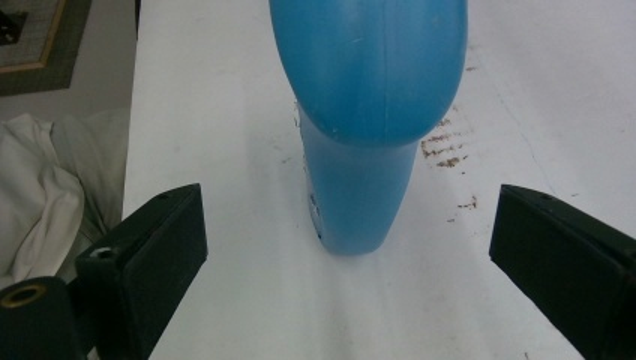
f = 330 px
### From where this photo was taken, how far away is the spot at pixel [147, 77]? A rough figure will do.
0.29 m

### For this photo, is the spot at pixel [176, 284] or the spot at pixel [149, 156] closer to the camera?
the spot at pixel [176, 284]

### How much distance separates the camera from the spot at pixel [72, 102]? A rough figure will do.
1.12 m

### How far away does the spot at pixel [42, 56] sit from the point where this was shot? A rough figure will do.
1.18 m

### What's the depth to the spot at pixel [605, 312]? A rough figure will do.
0.06 m

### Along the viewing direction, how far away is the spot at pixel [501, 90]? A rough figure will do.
0.26 m

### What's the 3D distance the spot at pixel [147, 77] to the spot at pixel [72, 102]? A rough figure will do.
1.09 m

